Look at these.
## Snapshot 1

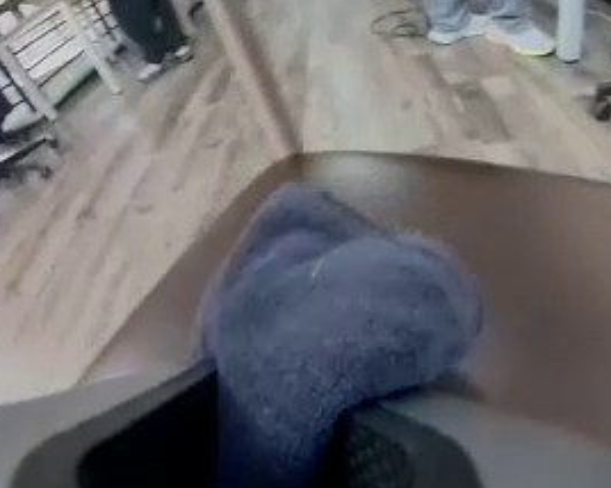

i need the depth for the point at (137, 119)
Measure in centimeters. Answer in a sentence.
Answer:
Judging by eye, the point at (137, 119) is 155.7 cm from the camera.
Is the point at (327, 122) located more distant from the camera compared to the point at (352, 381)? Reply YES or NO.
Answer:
YES.
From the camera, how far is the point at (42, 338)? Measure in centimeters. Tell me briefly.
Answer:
The depth at the point at (42, 338) is 81.9 cm.
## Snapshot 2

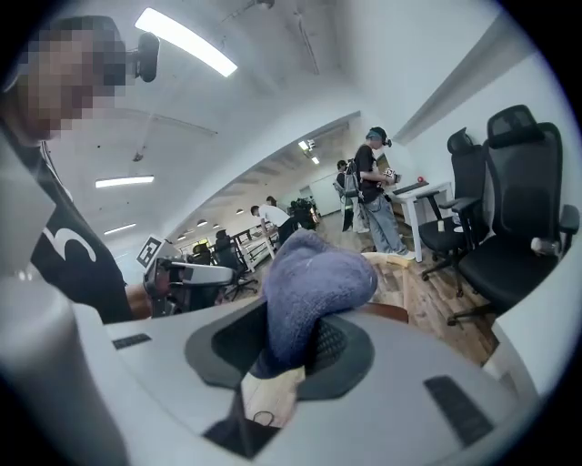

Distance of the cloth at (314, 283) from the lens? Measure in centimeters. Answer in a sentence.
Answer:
The photo places the cloth at (314, 283) at a depth of 7.7 cm.
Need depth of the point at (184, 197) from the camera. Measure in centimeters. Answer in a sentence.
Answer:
Measured from the camera, the point at (184, 197) is 349.8 cm away.
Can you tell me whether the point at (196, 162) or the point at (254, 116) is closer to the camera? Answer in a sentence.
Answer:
Between the point at (254, 116) and the point at (196, 162), the nearer to the camera turns out to be the point at (254, 116).
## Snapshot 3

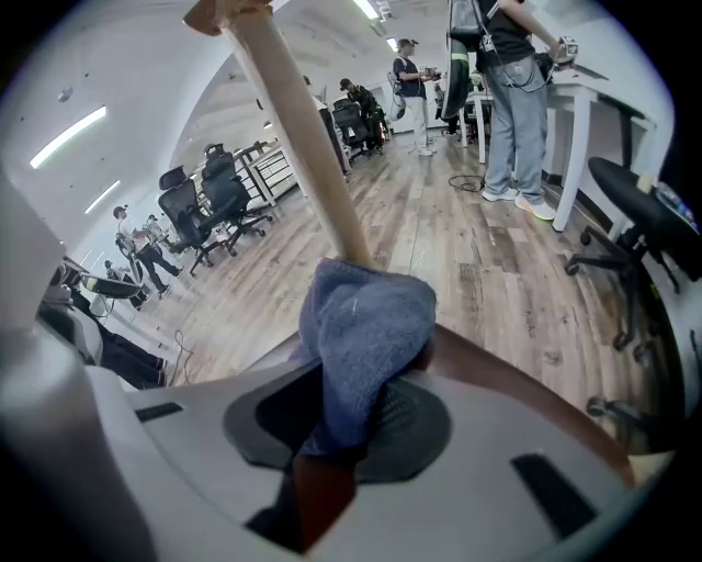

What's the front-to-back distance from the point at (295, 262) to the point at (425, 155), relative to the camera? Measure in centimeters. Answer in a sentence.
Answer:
The depth gap between the point at (295, 262) and the farther point at (425, 155) is 79.1 cm.
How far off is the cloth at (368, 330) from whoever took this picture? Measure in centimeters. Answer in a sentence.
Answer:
The camera is separated from the cloth at (368, 330) by 8.7 cm.
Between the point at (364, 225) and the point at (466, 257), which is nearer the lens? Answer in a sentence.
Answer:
In the comparison between the point at (466, 257) and the point at (364, 225), the closer to the camera is the point at (466, 257).
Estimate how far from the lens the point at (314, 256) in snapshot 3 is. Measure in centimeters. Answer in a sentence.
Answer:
The point at (314, 256) in snapshot 3 has a depth from the camera of 103.1 cm.
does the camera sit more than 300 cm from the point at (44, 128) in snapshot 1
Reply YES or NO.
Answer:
NO.
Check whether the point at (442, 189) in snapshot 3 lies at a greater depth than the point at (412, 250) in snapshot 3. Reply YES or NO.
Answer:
YES.
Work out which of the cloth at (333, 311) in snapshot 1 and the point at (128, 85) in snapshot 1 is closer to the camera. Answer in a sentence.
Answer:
Between the cloth at (333, 311) in snapshot 1 and the point at (128, 85) in snapshot 1, the lens is nearest to the cloth at (333, 311) in snapshot 1.
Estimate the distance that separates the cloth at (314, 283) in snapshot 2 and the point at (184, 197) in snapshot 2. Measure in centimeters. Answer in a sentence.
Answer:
The 3D distance between the cloth at (314, 283) in snapshot 2 and the point at (184, 197) in snapshot 2 comes to 469.5 cm.
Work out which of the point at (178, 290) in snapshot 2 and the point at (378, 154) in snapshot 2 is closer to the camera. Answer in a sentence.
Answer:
Of the point at (178, 290) in snapshot 2 and the point at (378, 154) in snapshot 2, nearest the camera position is the point at (178, 290) in snapshot 2.
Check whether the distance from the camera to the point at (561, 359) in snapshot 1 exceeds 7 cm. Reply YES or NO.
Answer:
YES.
